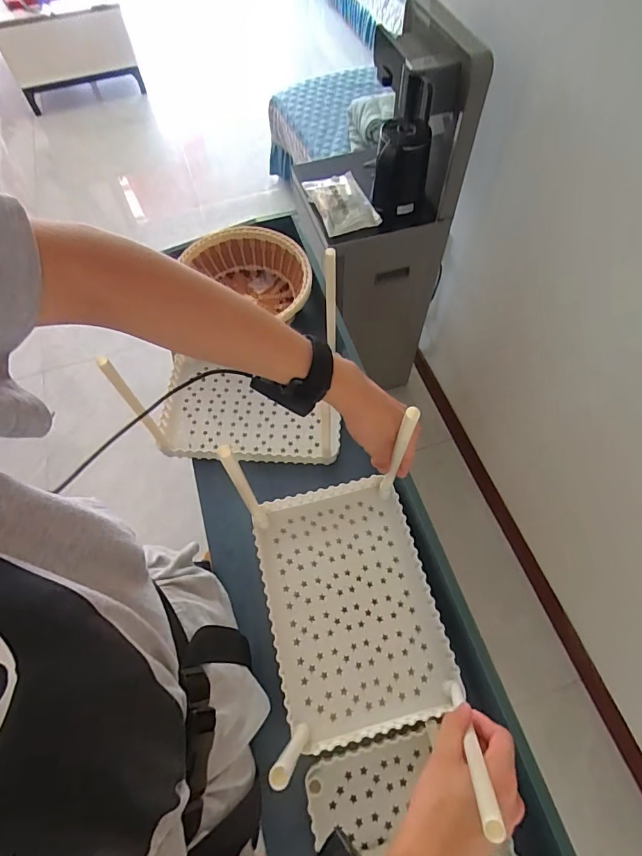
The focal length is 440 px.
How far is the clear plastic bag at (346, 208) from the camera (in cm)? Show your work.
Opposite edges: (303, 182), (381, 224)
True size ≈ 21.7 cm
Size in the image = √((381 - 303)² + (224 - 182)²) = 89 px
Depth = focal length × true size / size in the image = 440 × 21.7 / 89 = 107.3 cm
